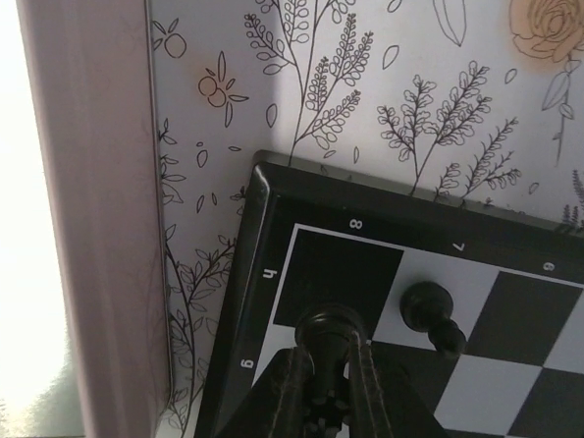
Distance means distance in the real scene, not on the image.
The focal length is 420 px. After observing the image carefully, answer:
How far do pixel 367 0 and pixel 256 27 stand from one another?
0.030 metres

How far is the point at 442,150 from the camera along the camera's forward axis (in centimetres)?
12.6

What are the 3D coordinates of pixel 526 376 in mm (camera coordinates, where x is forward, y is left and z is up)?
(139, -81, -55)

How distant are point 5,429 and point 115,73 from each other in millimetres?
135

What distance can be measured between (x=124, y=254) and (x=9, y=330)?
0.070 m

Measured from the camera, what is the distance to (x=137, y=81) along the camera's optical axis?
0.105 m

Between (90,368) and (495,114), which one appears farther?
(495,114)

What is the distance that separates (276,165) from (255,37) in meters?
0.034

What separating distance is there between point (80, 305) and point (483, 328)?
0.374 feet

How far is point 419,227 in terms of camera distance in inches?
4.57

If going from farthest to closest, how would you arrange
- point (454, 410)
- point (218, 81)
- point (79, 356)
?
point (454, 410), point (218, 81), point (79, 356)

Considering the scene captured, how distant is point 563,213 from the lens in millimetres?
135

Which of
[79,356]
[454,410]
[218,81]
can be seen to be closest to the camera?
[79,356]

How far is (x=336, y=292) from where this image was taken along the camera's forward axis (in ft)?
0.404

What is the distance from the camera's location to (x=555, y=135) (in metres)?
0.125

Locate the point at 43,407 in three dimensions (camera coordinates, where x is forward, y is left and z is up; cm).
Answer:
(14.8, 8.4, -6.4)

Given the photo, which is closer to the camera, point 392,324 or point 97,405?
point 97,405

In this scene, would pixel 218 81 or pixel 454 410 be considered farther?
pixel 454 410

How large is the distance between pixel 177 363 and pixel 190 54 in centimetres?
10.1

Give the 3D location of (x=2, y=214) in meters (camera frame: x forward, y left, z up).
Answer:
(0.125, 0.081, 0.001)

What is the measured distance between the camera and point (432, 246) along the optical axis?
0.389 ft

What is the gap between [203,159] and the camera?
12.4cm

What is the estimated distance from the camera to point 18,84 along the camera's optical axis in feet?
0.373
